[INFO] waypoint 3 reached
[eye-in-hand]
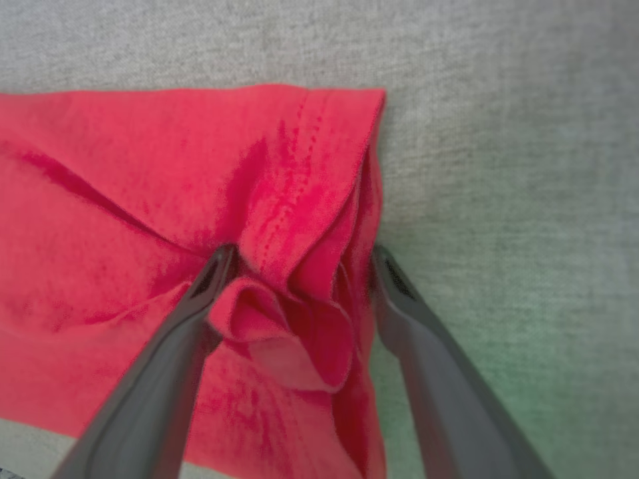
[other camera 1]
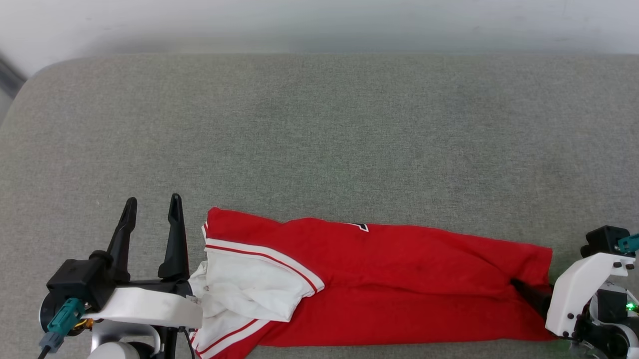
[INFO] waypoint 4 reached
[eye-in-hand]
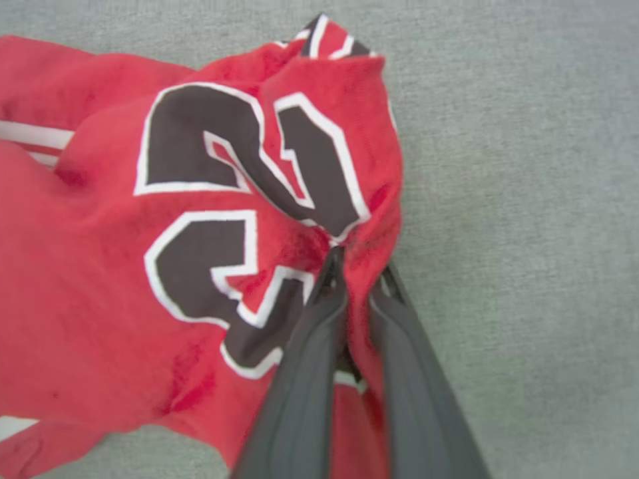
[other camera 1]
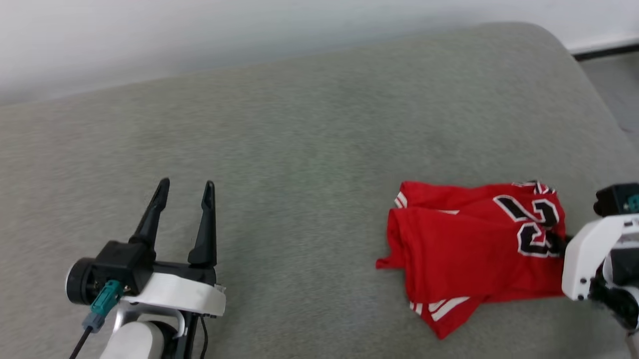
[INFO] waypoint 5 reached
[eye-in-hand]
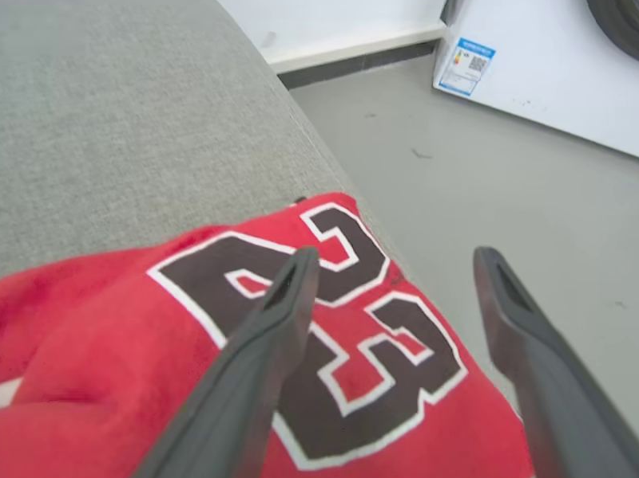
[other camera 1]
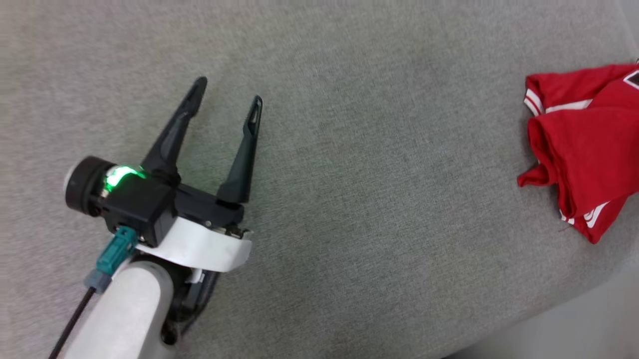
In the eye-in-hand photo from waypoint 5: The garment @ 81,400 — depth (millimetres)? 109 mm
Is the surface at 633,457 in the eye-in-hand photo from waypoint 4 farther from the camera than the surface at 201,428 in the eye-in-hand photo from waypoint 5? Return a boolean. True
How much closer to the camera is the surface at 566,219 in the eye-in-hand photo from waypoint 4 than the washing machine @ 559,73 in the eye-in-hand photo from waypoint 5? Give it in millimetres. 516 mm
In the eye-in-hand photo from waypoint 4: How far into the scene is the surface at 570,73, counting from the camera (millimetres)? 140 mm
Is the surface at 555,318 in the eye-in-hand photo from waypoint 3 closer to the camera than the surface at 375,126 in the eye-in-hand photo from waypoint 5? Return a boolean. True
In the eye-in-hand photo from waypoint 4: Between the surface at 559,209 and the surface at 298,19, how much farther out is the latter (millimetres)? 22 mm
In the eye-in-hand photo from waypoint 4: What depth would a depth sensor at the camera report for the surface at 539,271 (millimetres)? 135 mm
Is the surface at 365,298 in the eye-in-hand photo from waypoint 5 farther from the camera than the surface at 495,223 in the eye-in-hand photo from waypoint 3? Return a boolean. True
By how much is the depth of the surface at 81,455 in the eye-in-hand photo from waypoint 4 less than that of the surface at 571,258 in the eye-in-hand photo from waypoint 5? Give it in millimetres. 414 mm
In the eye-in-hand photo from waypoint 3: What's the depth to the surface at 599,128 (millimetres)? 77 mm
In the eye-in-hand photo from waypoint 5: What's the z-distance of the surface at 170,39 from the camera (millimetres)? 250 mm
